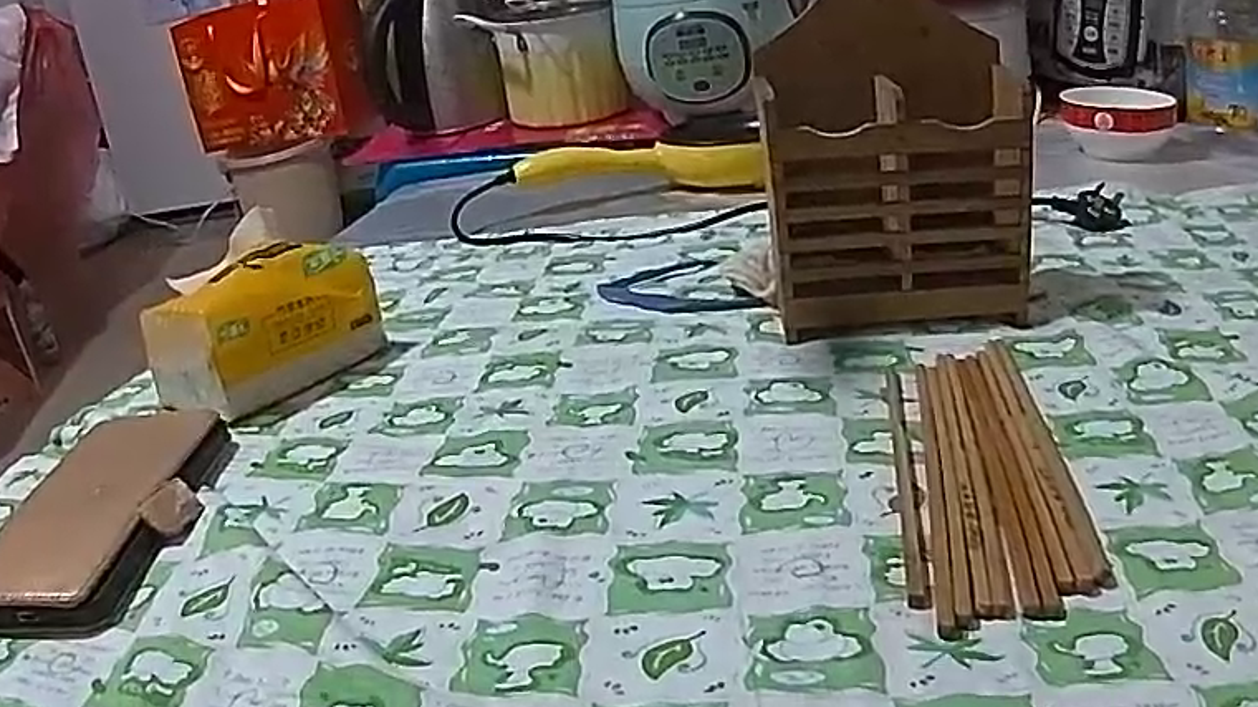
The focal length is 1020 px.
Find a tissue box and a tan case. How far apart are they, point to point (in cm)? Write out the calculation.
Tissue box: at (260, 330), depth ≈ 53.8 cm
Tan case: at (95, 525), depth ≈ 41.2 cm
Offset across the image ≈ 10.5 cm
Depth offset = 53.8 - 41.2 = 12.6 cm
Total distance = sqrt(offset across the image^2 + depth offset^2) = sqrt(10.5^2 + 12.6^2) = 16.4 cm
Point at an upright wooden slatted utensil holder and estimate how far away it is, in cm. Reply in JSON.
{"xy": [897, 194], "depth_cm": 51.3}
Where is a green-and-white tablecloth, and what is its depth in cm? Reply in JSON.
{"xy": [583, 641], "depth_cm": 33.7}
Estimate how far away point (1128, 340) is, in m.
0.495
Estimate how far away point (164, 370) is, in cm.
56.4
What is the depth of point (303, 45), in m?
2.033
